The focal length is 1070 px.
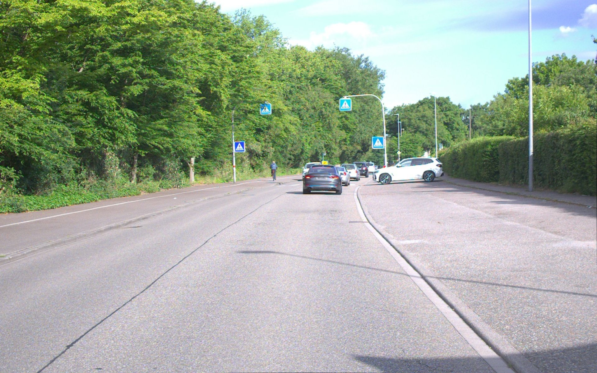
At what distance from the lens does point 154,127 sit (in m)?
55.4

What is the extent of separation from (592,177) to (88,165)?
22.0 m

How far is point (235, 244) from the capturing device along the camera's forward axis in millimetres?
20141

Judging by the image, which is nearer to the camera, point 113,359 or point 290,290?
point 113,359

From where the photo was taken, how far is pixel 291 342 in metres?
9.23

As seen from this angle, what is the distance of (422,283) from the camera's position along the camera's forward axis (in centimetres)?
1354

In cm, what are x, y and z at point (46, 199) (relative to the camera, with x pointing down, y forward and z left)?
(56, 3580, 839)

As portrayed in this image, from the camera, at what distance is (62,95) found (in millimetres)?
40382

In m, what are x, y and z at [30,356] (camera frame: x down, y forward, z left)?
(1.45, 8.95, 2.23)

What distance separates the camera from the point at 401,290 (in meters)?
12.8

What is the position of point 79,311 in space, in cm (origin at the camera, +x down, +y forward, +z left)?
(139, 1154, 235)

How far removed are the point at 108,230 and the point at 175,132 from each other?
34770 mm

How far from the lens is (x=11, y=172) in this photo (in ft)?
114

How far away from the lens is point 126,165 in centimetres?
5364

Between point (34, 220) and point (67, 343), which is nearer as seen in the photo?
point (67, 343)

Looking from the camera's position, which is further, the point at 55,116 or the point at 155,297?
the point at 55,116

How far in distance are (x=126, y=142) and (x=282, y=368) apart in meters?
45.5

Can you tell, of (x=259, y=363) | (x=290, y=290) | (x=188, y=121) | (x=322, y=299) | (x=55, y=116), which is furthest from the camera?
(x=188, y=121)

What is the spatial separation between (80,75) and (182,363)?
123 ft

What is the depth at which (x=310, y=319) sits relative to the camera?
10.5m

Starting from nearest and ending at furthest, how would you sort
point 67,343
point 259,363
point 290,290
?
1. point 259,363
2. point 67,343
3. point 290,290

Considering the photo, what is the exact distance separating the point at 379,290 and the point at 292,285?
1.26m

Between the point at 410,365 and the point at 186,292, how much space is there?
5039 mm
